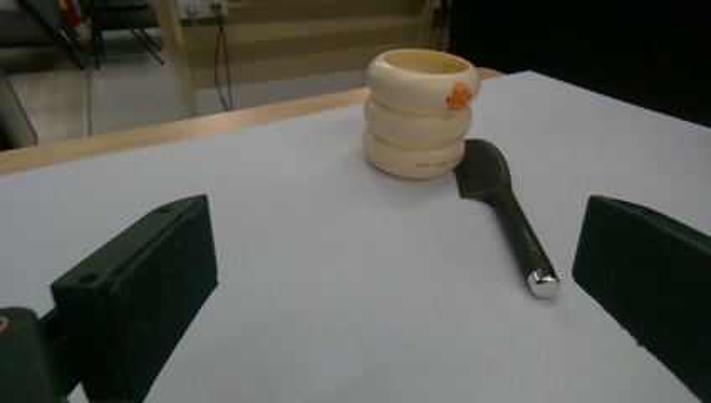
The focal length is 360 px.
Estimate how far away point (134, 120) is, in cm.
199.8
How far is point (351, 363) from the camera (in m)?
0.195
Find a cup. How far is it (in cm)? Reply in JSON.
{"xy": [420, 113], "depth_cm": 30.3}
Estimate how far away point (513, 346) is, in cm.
20.7
